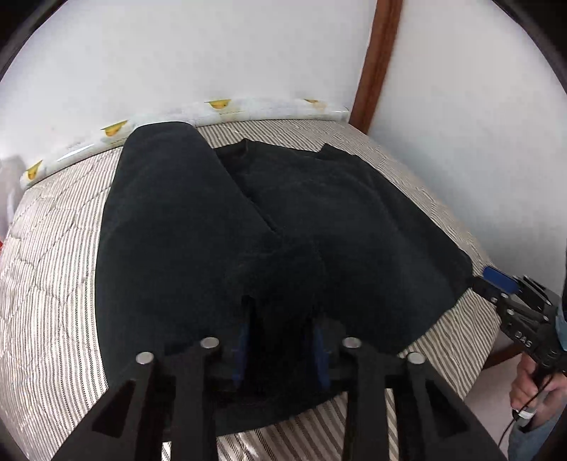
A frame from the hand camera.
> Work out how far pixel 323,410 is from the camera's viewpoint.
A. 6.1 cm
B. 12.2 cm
B. 12.2 cm
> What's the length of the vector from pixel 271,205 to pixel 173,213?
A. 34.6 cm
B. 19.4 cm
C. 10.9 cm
C. 10.9 cm
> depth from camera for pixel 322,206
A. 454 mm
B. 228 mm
B. 228 mm
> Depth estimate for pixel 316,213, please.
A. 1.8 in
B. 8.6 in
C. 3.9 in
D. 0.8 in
B. 8.6 in
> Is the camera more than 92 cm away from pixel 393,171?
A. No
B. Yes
A. No
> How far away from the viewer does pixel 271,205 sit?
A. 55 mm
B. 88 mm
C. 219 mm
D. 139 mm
C. 219 mm
